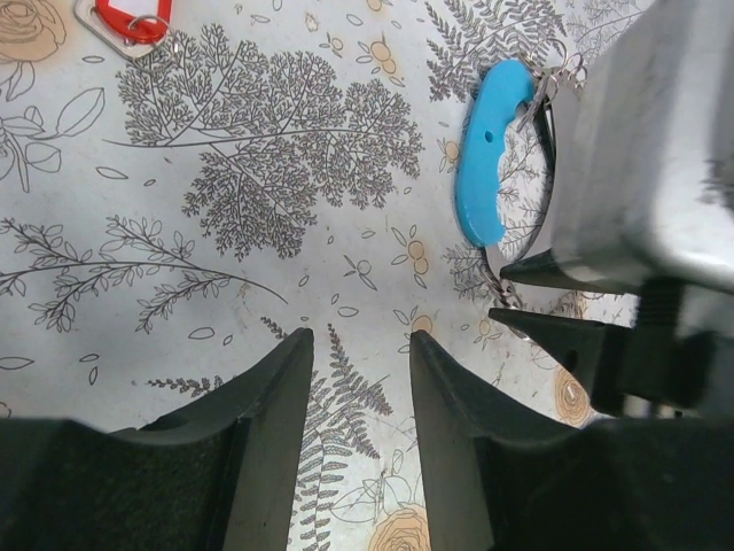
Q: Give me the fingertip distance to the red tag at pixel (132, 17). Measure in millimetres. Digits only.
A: 129
